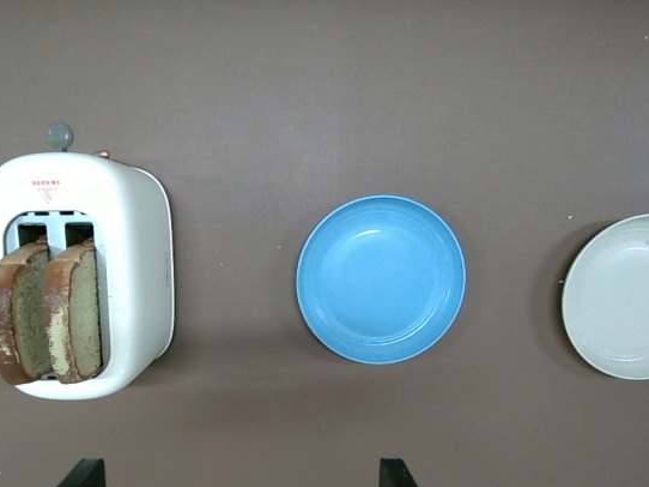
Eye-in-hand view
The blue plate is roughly 20 centimeters across.
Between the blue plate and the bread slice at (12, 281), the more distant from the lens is the blue plate.
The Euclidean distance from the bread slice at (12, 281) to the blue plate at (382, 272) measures 39 centimeters.
